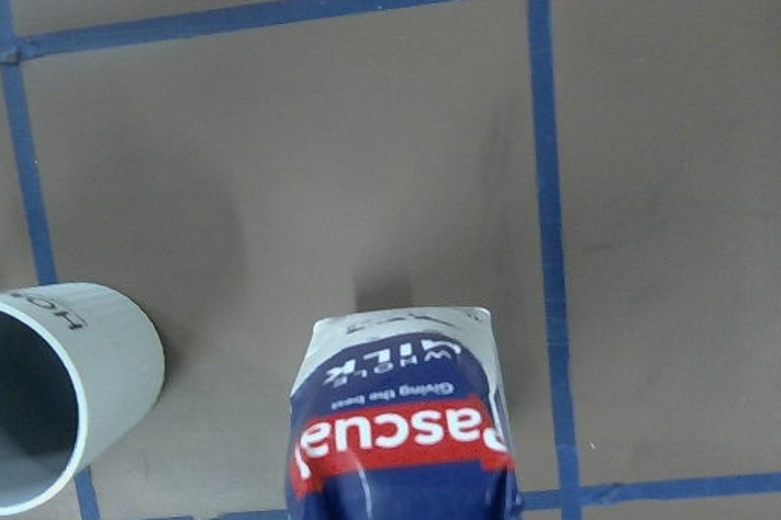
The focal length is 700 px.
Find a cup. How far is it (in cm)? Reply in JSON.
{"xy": [0, 393], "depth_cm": 32.9}
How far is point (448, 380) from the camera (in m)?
0.15
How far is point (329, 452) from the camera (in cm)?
14.0
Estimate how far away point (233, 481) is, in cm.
35.8
